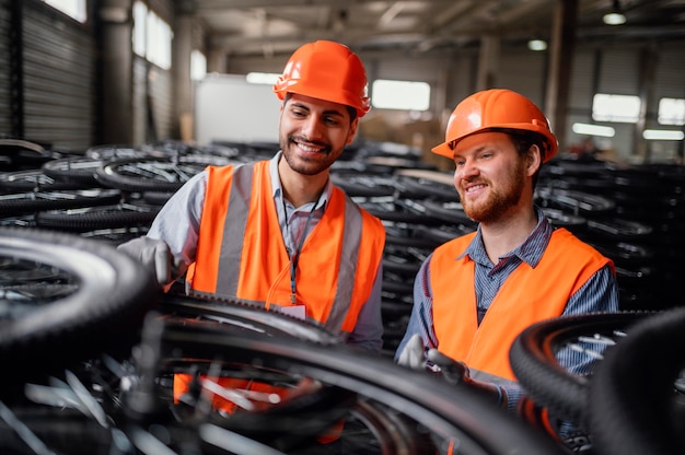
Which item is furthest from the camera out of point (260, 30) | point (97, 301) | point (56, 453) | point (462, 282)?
point (260, 30)

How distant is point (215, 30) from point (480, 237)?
17.3m

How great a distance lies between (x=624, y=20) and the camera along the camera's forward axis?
14.9m

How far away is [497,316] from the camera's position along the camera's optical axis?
1774 millimetres

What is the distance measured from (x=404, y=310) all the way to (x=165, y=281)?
1659 millimetres

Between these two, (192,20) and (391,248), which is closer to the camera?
(391,248)

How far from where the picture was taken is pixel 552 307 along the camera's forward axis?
174 centimetres

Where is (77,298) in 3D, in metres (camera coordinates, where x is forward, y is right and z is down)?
(0.80, -0.36, 0.10)

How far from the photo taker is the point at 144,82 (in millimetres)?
11227

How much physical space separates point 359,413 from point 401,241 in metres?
1.80

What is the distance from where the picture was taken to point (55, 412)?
1.04 meters

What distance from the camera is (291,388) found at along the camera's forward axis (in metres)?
1.29

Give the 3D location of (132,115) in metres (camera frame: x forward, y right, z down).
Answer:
(9.89, -3.53, -1.89)

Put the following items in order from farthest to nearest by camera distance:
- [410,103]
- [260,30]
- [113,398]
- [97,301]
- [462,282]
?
1. [410,103]
2. [260,30]
3. [462,282]
4. [113,398]
5. [97,301]

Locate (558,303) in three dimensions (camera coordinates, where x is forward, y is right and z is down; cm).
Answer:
(174, 64, 22)

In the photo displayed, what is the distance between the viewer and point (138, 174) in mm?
3344

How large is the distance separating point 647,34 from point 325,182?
59.6ft

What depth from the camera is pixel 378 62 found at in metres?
20.4

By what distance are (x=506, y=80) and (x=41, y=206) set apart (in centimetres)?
1942

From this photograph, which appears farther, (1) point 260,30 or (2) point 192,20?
(1) point 260,30

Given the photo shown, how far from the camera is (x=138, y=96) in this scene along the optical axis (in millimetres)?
10953

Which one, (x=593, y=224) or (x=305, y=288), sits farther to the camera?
(x=593, y=224)

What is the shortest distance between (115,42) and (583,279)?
9387mm
